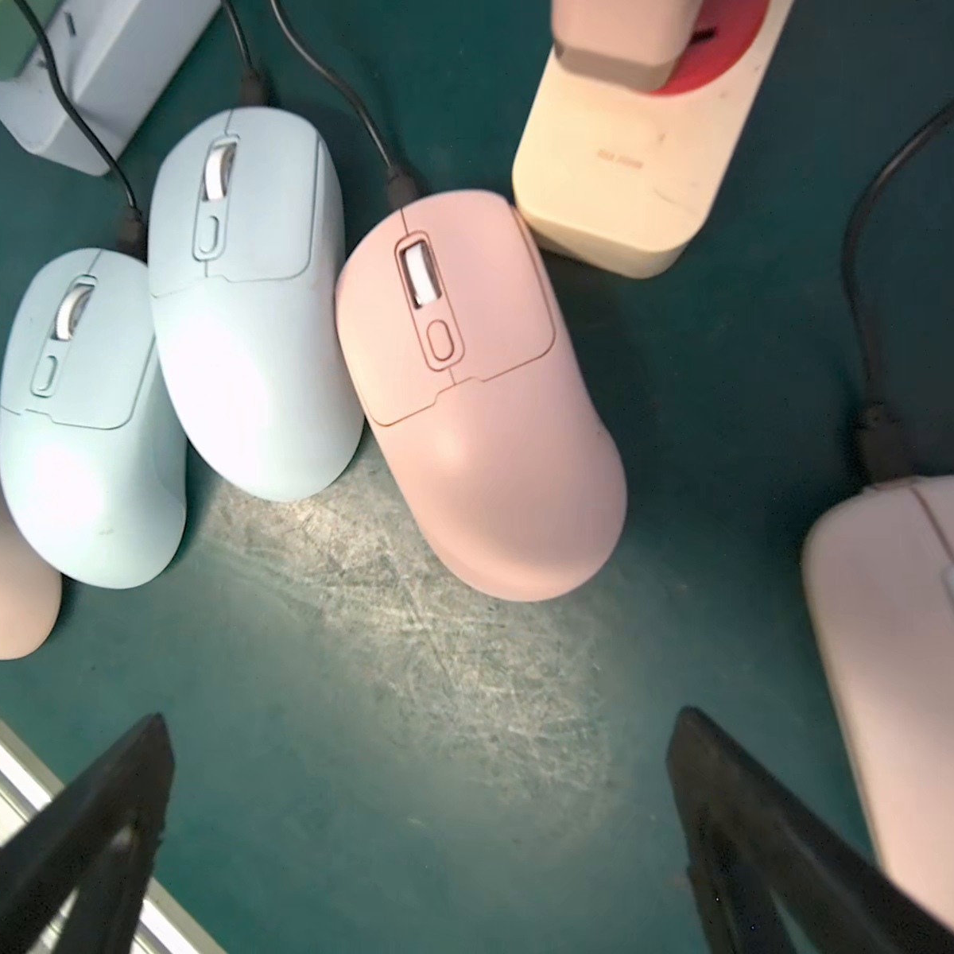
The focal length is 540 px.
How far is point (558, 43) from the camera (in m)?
0.12
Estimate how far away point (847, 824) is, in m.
0.15
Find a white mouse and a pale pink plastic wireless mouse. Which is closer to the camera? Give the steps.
White mouse: at (92, 439), depth ≈ 16.4 cm
Pale pink plastic wireless mouse: at (500, 451), depth ≈ 13.6 cm
Compare the depths: 13.6 < 16.4
Closer to the camera: pale pink plastic wireless mouse
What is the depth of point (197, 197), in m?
0.15
